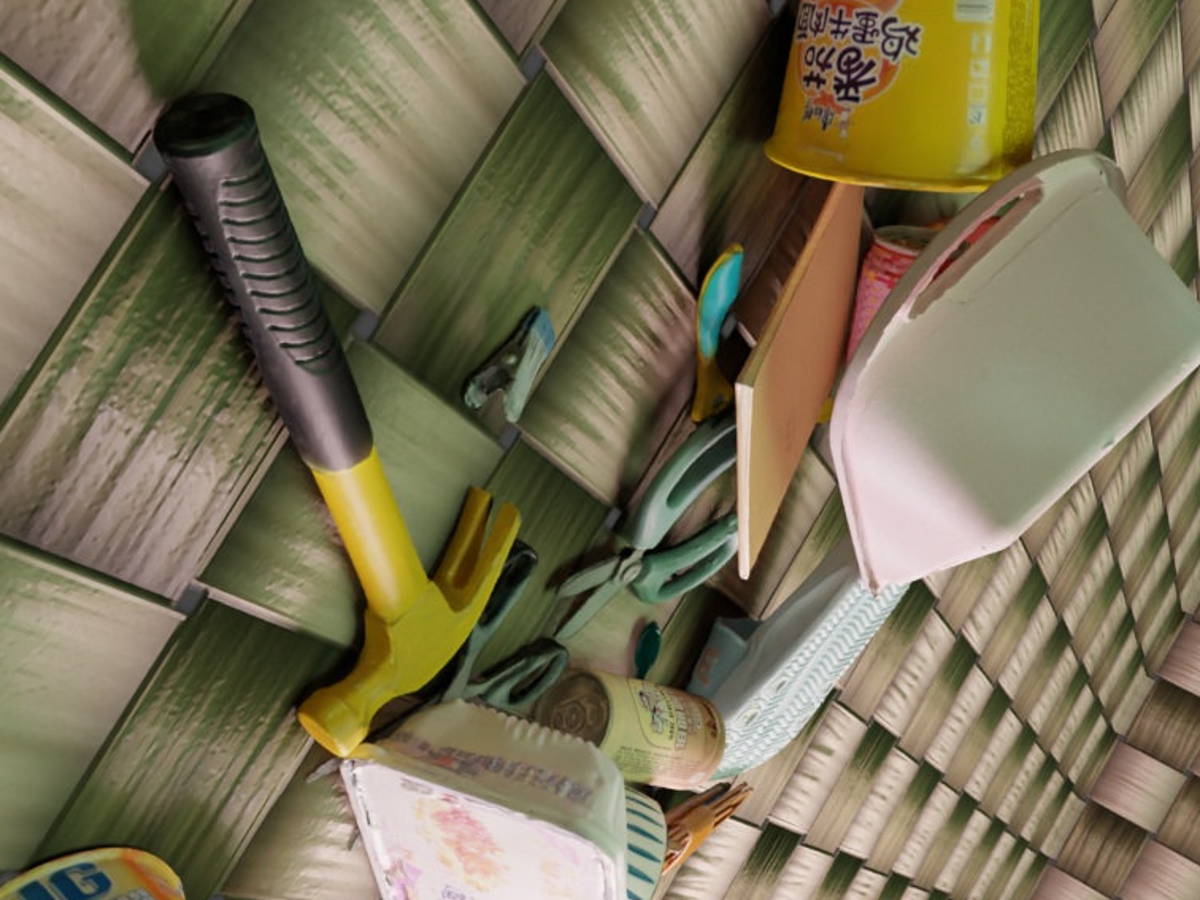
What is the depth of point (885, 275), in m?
0.856
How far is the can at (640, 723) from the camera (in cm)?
84.0
